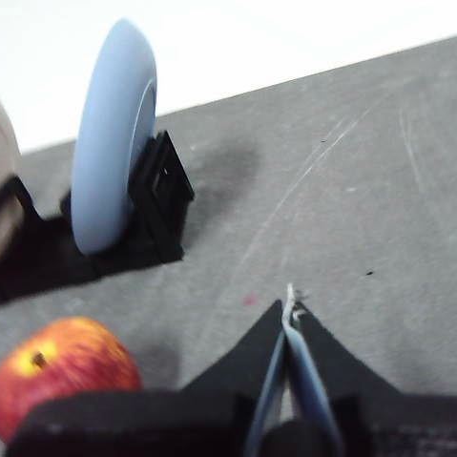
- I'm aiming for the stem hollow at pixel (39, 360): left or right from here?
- Left.
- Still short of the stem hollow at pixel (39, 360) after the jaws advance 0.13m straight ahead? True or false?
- False.
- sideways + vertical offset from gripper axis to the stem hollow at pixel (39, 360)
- Left by 0.132m; down by 0.076m.
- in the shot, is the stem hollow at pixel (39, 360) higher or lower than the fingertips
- Lower.
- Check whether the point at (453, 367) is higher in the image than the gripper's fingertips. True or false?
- False.
